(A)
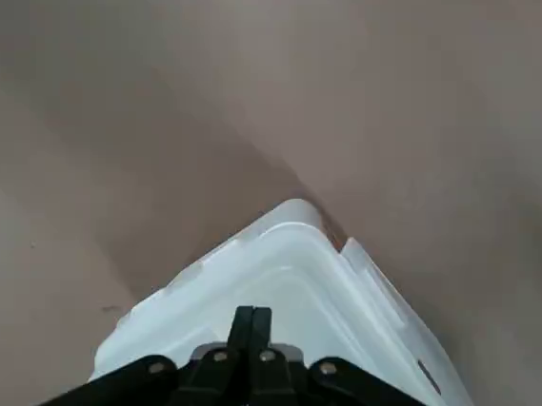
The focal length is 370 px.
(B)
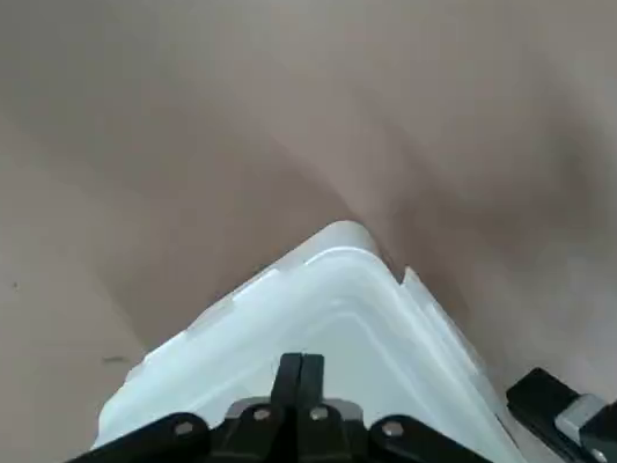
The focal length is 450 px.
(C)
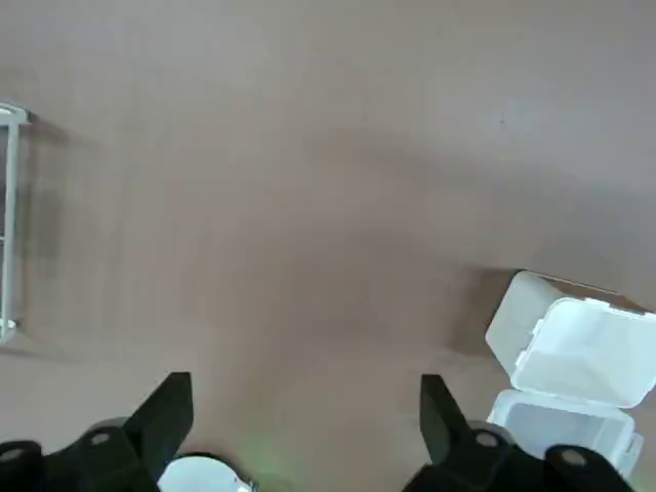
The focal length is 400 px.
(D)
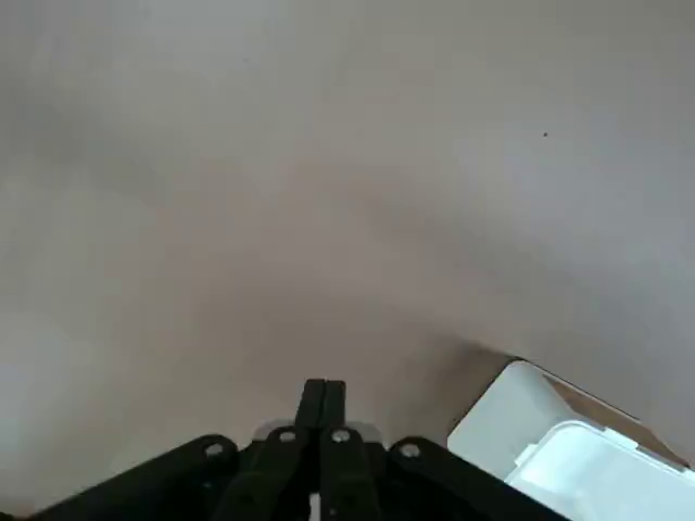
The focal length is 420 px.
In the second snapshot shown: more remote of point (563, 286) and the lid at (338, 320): point (563, 286)
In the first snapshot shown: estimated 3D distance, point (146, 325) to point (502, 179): 258mm
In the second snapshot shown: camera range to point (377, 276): 171mm
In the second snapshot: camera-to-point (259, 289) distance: 180mm
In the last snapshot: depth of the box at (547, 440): 336mm
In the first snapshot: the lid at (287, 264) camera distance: 165mm
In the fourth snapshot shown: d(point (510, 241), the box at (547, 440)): 172mm
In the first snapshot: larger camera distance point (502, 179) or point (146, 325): point (502, 179)
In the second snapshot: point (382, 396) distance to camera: 166mm
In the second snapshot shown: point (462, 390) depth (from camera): 177mm
